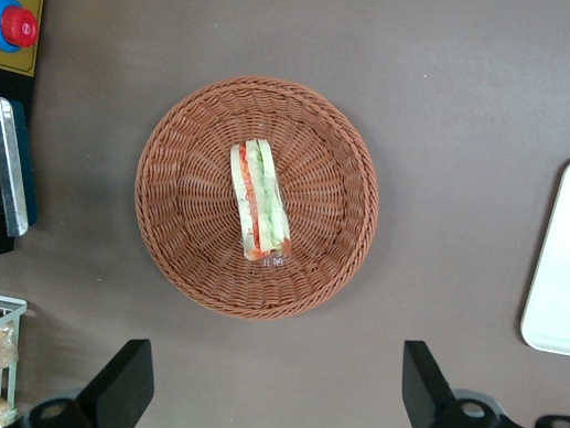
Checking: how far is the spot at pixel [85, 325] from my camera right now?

632 mm.

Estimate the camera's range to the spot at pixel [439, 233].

549 mm.

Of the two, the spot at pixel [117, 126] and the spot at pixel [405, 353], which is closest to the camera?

The spot at pixel [405, 353].

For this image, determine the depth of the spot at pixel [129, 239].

601 mm.

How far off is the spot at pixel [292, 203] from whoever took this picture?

551 mm.

